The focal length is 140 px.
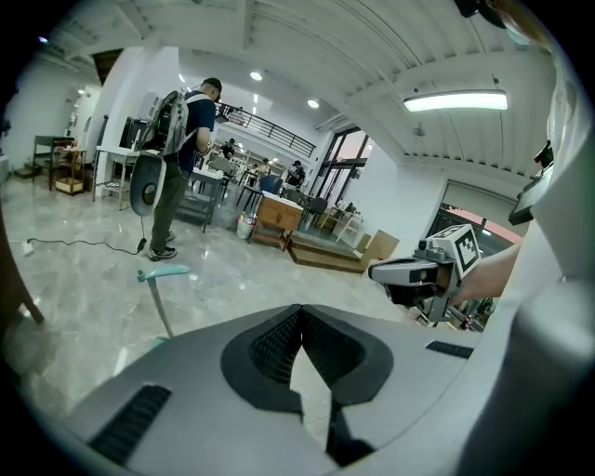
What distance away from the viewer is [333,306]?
1448 millimetres

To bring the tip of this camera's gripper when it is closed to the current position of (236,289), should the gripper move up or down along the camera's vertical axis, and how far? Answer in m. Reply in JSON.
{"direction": "down", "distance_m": 0.399}

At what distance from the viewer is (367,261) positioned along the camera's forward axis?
294.3cm

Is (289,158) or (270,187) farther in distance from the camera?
(289,158)

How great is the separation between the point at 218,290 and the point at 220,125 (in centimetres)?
640.6

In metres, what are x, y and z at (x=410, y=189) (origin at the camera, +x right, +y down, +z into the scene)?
(2.351, -1.025, 2.420)

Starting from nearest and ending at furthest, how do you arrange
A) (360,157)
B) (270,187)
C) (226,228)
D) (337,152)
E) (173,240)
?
(173,240) → (226,228) → (270,187) → (360,157) → (337,152)

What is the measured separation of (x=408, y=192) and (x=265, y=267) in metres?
3.127

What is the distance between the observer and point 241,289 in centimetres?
114.5

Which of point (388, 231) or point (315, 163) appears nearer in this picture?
point (388, 231)

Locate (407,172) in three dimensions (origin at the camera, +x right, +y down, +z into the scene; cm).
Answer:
(242.5, -146.0, 250.7)

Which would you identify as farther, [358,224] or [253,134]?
[253,134]

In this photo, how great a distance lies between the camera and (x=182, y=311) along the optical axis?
2.287 feet

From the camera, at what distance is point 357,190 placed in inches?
153.85

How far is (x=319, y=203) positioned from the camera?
3.498m

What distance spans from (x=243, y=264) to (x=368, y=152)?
4976 millimetres

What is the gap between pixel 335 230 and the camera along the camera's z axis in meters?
4.091

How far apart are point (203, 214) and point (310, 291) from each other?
5.796 ft

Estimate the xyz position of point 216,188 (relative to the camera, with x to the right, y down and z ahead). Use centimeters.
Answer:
(-106.9, -63.9, 160.4)

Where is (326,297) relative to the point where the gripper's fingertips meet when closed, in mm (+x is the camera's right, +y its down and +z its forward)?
(316, 654, 1440)

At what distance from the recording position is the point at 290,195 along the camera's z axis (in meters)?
2.618

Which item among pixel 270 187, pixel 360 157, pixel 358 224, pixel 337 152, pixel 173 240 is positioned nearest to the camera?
pixel 173 240

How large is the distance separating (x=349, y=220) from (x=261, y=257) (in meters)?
2.326

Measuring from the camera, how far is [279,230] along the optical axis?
2450 mm

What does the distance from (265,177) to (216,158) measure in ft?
3.498

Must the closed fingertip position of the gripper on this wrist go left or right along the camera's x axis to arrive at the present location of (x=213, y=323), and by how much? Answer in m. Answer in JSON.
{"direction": "left", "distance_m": 0.568}

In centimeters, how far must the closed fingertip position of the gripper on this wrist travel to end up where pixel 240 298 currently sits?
115.3
